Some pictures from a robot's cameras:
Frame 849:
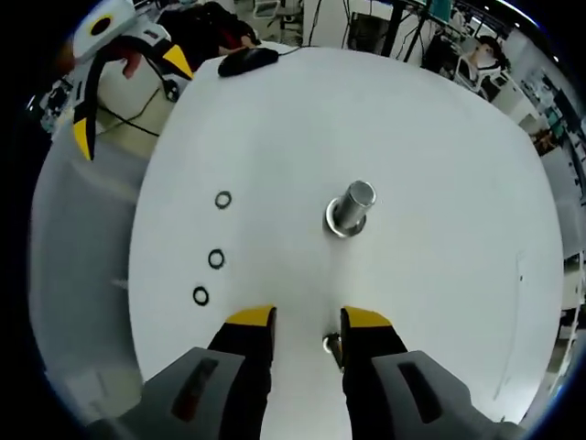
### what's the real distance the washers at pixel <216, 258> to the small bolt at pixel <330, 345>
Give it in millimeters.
Approximately 130 millimeters

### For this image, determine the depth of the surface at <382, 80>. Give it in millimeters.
Approximately 246 millimeters

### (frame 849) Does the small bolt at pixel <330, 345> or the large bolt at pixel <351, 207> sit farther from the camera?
The small bolt

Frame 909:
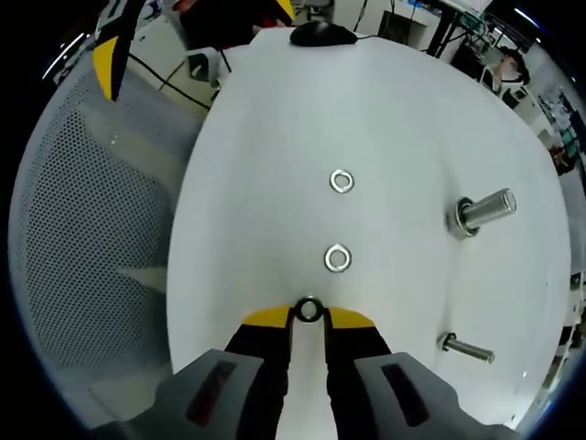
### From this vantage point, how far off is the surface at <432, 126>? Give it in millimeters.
Approximately 163 millimeters

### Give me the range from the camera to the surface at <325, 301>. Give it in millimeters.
Approximately 125 millimeters

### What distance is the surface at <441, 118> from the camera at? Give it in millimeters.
Approximately 168 millimeters

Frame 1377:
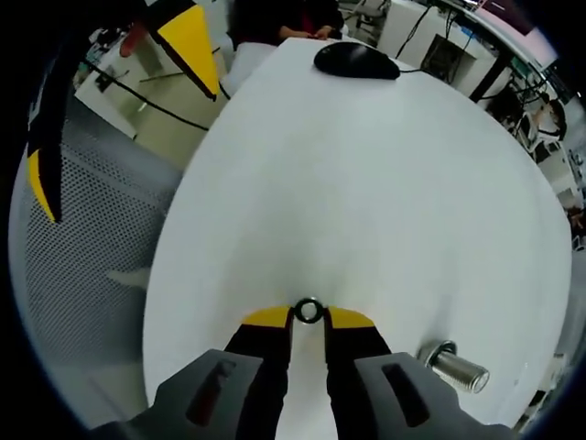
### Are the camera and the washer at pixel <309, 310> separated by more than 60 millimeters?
Yep

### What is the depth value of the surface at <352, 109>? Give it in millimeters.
Approximately 163 millimeters

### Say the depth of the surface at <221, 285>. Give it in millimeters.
Approximately 128 millimeters

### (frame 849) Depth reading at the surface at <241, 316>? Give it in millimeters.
Approximately 92 millimeters

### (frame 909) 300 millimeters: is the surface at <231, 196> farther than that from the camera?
Nope

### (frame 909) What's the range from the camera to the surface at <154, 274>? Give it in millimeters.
Approximately 134 millimeters

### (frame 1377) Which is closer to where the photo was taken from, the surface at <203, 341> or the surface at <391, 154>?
The surface at <203, 341>

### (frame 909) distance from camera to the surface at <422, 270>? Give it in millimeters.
Approximately 128 millimeters

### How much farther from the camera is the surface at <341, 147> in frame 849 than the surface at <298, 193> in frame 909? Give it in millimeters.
58 millimeters

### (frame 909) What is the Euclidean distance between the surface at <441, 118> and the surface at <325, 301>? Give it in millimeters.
Approximately 250 millimeters

